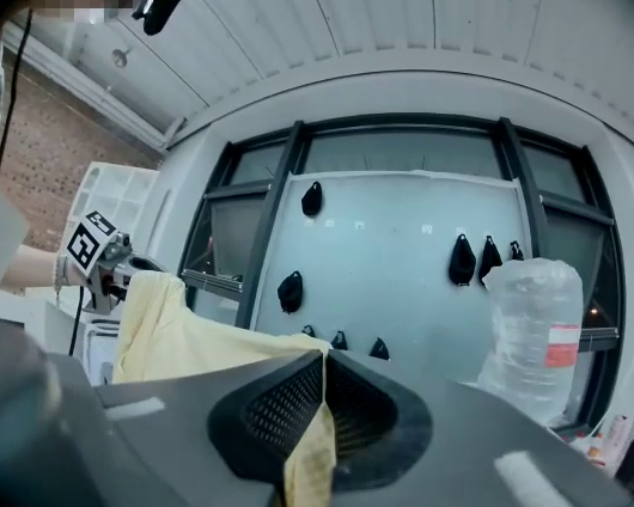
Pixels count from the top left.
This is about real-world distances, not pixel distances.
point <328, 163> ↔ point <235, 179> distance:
1.07 m
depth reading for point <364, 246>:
1.02 m
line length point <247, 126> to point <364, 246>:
1.66 m
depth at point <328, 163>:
1.38 m
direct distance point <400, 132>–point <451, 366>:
1.65 m
